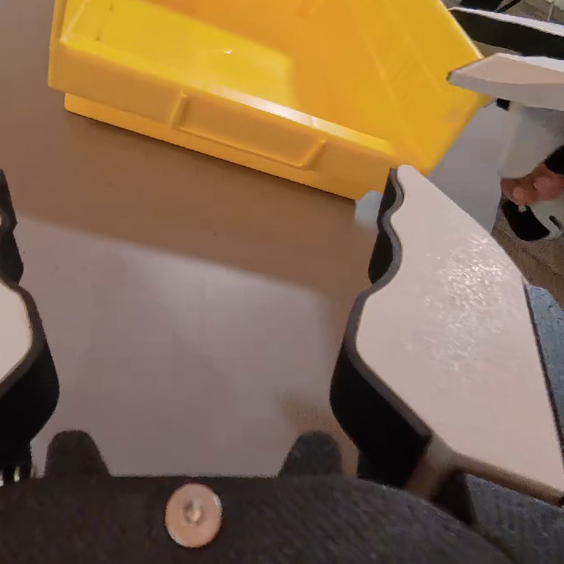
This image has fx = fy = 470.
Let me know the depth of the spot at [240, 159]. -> roughly 25.9 centimeters
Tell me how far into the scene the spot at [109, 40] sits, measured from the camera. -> roughly 27.8 centimeters
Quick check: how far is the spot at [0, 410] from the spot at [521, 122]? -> roughly 25.1 centimeters
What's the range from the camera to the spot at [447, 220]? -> roughly 10.6 centimeters
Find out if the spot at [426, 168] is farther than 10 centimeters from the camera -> yes
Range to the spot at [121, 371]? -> roughly 17.6 centimeters
